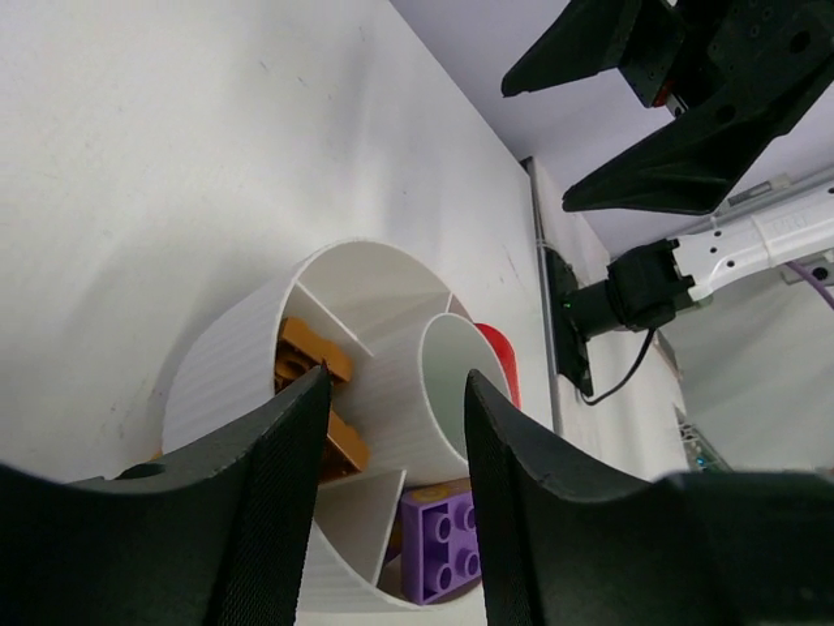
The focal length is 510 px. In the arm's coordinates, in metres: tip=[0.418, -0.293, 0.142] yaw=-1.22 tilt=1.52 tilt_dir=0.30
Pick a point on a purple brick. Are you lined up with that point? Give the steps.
Purple brick: at (445, 536)
Going straight down, the gripper lands at: (190, 469)
Gap right in the image ≈ 0.050 m
Gap up in the image ≈ -0.032 m
Image right, in the arm's axes = (cos(yaw), sin(yaw)) = (cos(-1.22), sin(-1.22)) = (0.344, -0.939)
Image up, in the arm's axes = (-sin(yaw), cos(yaw)) = (0.939, 0.344)
Move = gap right * image right + gap up * image up = 0.050 * (0.344, -0.939) + (-0.032) * (0.939, 0.344) = (-0.013, -0.058) m
Goal = tip + move = (0.418, -0.293) + (-0.013, -0.058) = (0.405, -0.351) m
Length of the move = sqrt((-0.013)^2 + (-0.058)^2) = 0.059 m
Lined up (within 0.02 m)? 0.059 >= 0.02, so no
